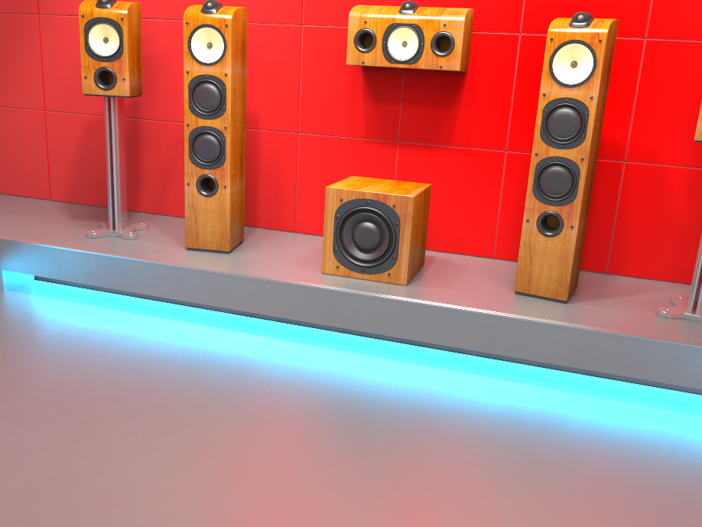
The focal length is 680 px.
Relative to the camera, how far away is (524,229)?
102 inches

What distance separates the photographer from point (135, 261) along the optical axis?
9.30 ft

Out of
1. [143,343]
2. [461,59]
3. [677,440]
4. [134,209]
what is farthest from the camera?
[134,209]

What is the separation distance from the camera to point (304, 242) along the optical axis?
3.26 m

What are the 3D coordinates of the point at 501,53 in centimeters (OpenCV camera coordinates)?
(65, -91, 295)

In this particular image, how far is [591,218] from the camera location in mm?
3000

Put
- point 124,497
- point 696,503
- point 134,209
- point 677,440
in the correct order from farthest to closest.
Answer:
point 134,209 > point 677,440 > point 696,503 > point 124,497

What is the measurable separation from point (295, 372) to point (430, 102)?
55.5 inches

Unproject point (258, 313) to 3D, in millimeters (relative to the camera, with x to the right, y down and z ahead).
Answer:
(-401, 220, 2947)

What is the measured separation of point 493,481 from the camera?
185 centimetres

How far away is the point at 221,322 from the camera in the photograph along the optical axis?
288 centimetres

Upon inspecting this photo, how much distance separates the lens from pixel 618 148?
9.51 feet

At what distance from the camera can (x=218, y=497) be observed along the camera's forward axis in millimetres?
1712

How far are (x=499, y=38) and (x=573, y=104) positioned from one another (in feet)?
2.21

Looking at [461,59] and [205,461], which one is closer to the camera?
[205,461]

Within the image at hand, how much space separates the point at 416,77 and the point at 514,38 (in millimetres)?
453

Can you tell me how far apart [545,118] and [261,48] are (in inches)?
58.4

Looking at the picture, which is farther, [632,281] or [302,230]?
[302,230]

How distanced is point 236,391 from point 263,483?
0.54 m

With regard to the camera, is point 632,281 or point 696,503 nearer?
point 696,503

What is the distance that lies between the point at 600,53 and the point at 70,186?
2850mm

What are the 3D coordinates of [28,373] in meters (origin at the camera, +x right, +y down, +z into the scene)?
(-1.10, 0.38, 2.31)

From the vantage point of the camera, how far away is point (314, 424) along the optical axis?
2095mm
